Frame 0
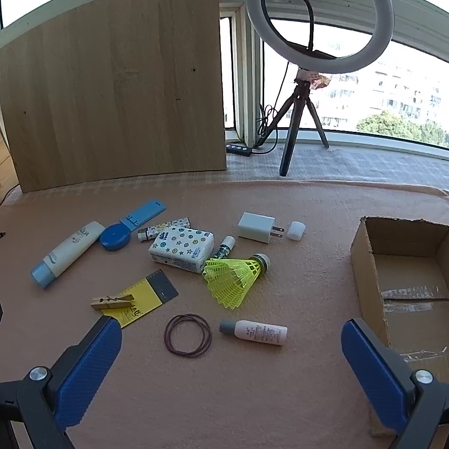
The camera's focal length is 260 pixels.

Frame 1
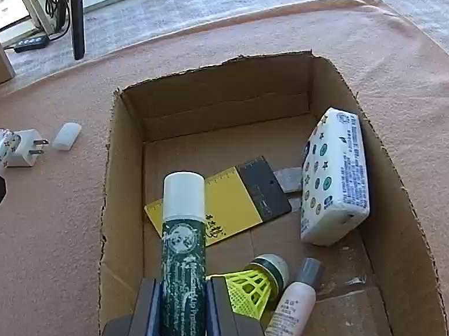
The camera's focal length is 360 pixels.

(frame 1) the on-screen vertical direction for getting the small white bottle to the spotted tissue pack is up
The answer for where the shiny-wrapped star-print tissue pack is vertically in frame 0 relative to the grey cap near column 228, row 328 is up.
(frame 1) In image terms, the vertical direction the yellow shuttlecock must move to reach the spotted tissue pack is up.
